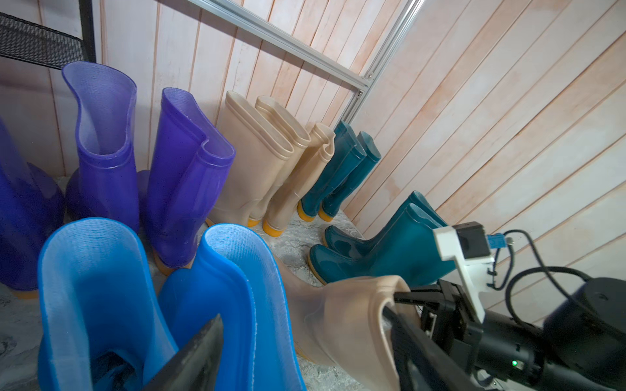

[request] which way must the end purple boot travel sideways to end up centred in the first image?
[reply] right
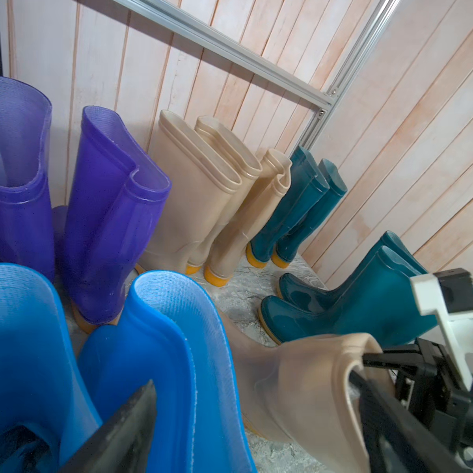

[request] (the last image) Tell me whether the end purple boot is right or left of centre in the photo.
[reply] left
